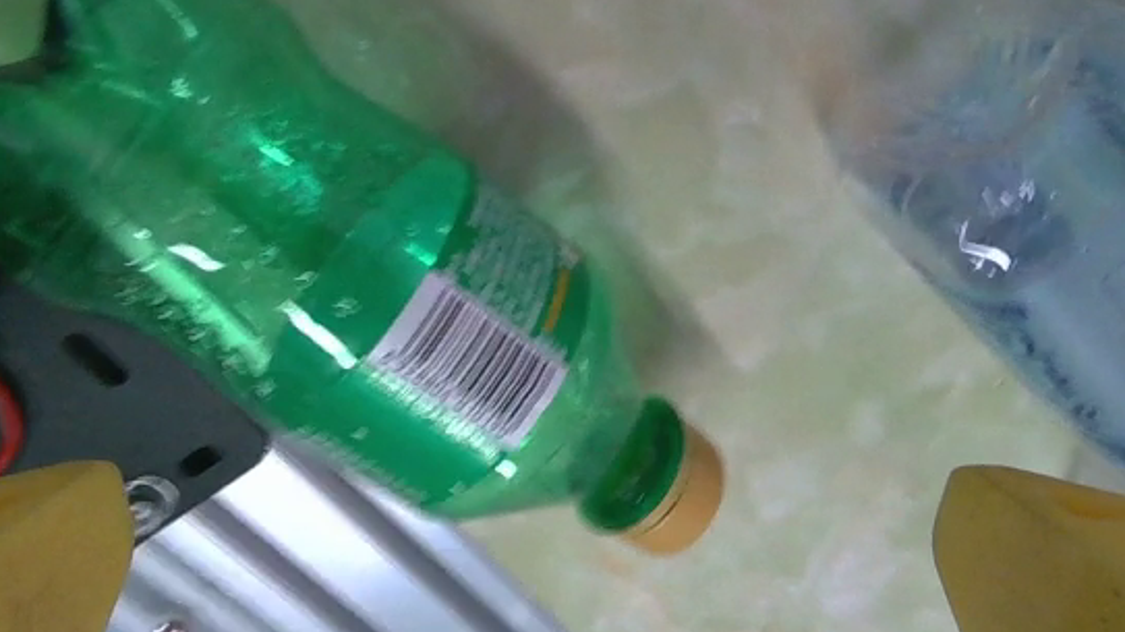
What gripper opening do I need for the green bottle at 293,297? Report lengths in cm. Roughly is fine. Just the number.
5

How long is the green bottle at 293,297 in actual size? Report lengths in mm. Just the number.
141

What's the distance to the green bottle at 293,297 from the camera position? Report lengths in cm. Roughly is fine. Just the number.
13

